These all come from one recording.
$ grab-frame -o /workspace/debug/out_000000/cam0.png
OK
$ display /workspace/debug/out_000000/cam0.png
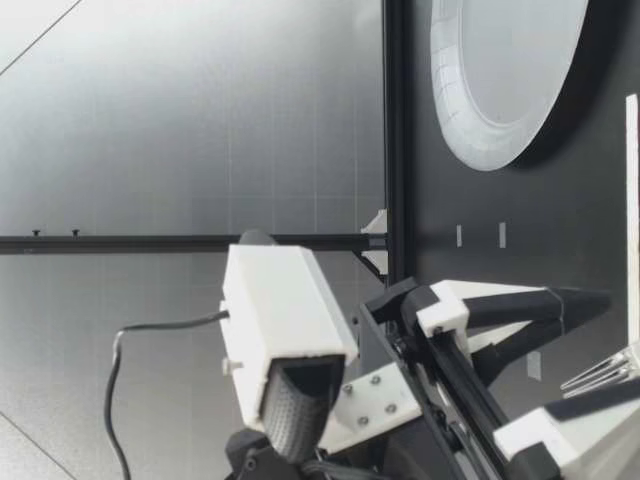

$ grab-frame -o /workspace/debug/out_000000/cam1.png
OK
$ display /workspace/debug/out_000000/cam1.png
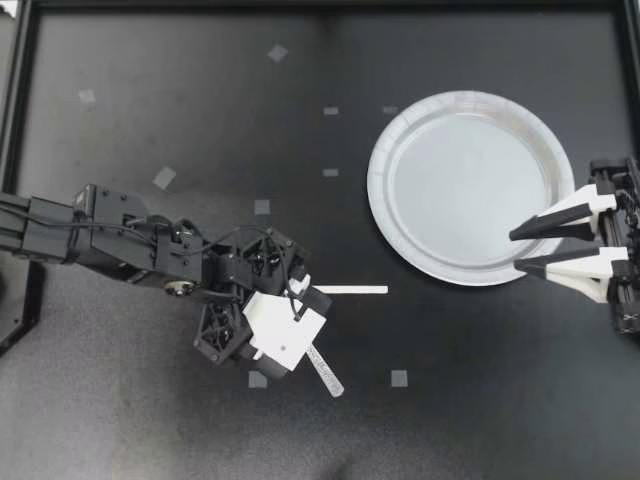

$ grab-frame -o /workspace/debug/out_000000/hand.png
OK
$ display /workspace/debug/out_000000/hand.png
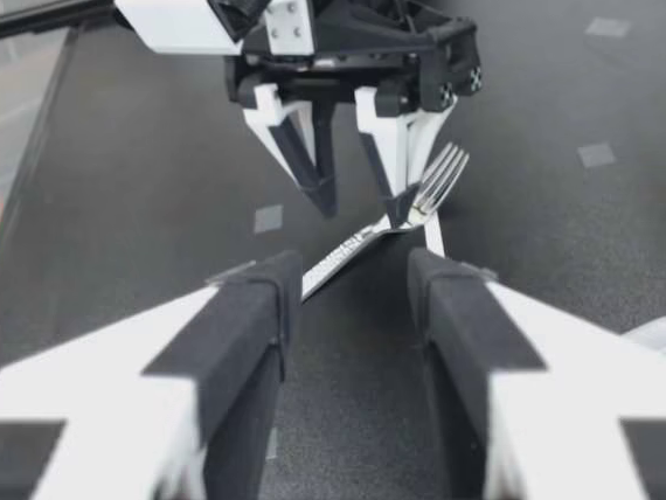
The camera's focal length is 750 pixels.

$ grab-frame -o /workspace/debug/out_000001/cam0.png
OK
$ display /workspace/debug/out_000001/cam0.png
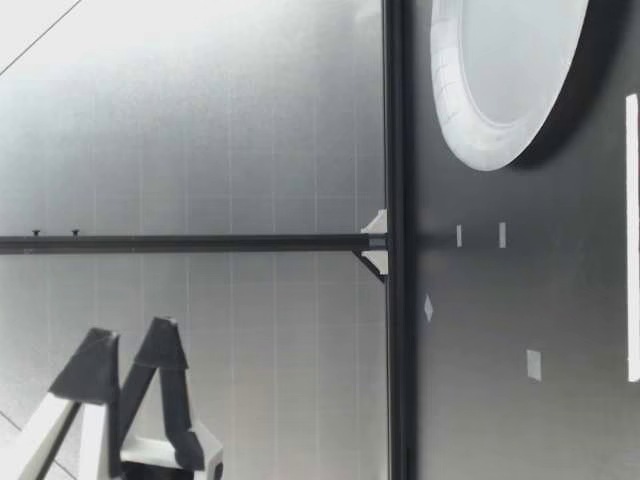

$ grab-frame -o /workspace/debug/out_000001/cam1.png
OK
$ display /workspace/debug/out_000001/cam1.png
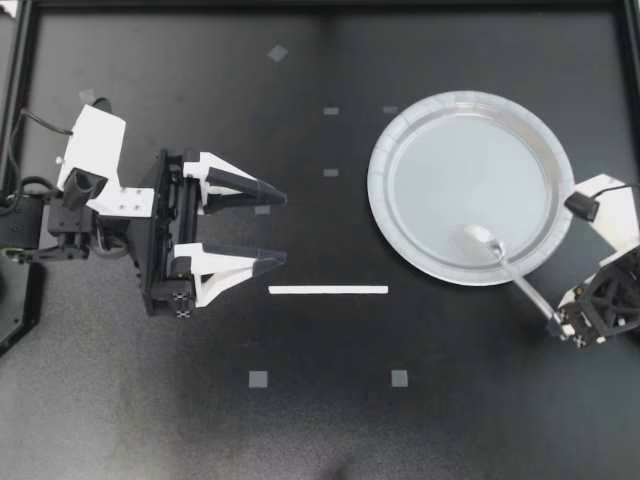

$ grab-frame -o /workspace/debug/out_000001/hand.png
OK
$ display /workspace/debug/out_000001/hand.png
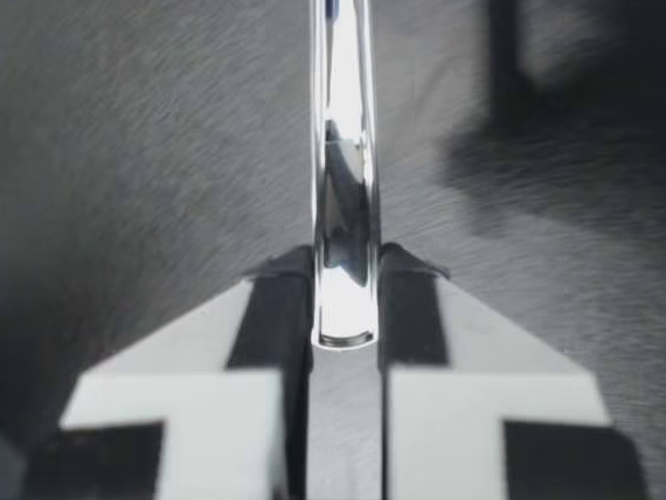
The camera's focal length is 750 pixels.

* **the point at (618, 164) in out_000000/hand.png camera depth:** 463 millimeters
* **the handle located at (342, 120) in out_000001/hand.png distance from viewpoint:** 124 millimeters
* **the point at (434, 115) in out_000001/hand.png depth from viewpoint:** 171 millimeters
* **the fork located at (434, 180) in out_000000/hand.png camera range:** 489 millimeters
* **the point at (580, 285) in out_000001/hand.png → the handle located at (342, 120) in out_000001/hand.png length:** 78 millimeters
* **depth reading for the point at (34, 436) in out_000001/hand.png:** 337 millimeters
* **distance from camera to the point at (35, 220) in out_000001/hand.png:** 268 millimeters
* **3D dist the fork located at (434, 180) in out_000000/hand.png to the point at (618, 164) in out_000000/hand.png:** 115 millimeters
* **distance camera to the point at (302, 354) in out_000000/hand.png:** 422 millimeters
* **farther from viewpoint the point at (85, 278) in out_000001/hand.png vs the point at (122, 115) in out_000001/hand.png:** The point at (85, 278) in out_000001/hand.png
